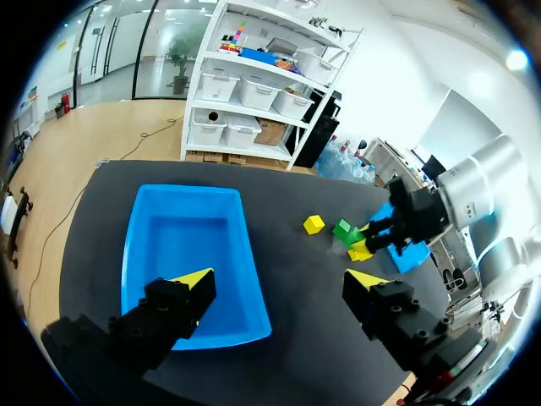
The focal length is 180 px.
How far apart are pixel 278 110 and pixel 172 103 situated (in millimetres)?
1804

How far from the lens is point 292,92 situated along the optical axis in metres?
1.36

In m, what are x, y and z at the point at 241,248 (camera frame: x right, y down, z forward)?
(-0.053, 0.058, 0.243)

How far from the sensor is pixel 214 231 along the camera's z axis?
0.981 ft

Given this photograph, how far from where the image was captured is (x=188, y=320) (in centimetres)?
6.3

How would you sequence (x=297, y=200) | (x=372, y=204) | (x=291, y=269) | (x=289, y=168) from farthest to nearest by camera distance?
(x=289, y=168) → (x=372, y=204) → (x=297, y=200) → (x=291, y=269)

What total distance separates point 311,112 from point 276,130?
39.1 centimetres

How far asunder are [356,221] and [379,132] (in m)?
2.71

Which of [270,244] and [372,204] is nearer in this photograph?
[270,244]

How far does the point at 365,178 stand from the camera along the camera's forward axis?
1.78m

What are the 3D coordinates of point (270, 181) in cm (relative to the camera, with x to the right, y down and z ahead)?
(-2.1, -6.6, 46.1)

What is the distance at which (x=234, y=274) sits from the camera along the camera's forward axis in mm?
263

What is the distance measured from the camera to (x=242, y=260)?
237mm

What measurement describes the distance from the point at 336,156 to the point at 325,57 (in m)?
1.11

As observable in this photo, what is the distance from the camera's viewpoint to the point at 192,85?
3.122ft

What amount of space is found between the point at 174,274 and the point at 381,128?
3158 millimetres

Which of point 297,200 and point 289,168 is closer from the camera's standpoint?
point 297,200

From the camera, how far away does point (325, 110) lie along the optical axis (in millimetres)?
1593

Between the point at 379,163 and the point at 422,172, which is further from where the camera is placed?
the point at 379,163

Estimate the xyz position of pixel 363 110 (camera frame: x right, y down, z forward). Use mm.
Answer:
(1224, -1389, 2081)

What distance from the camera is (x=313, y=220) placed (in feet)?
1.26

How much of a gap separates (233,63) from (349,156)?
1582 millimetres

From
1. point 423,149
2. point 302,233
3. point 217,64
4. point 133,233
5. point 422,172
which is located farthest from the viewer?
point 423,149
